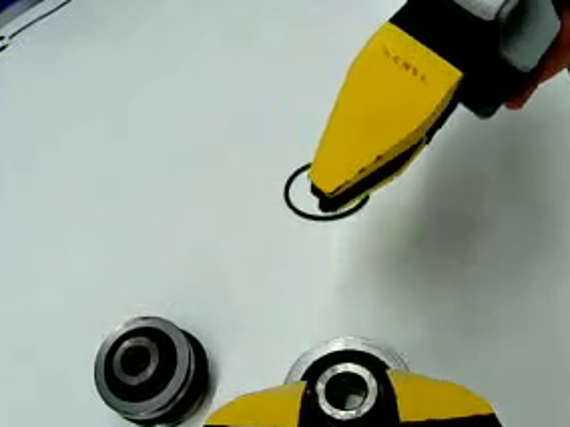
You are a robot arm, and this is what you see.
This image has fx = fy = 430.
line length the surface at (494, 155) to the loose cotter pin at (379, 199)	Loose cotter pin not visible
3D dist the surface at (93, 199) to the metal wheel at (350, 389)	198 mm
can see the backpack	False
